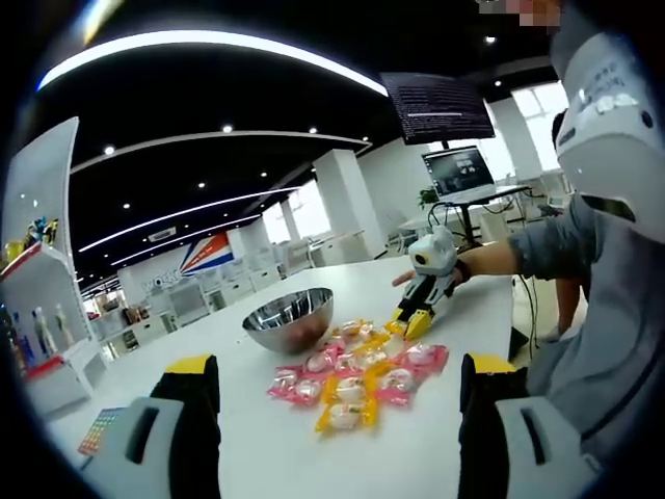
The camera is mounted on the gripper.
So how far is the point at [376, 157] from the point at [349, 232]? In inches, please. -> Around 87.5 inches.
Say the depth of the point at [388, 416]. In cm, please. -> The camera is 19.6 centimetres from the point at [388, 416].
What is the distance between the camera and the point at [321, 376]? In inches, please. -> About 11.6 inches from the camera.
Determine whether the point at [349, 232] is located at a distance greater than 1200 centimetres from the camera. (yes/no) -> no
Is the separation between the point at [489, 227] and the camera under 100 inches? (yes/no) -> yes
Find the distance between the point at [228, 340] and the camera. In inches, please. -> I'd say 22.4 inches.
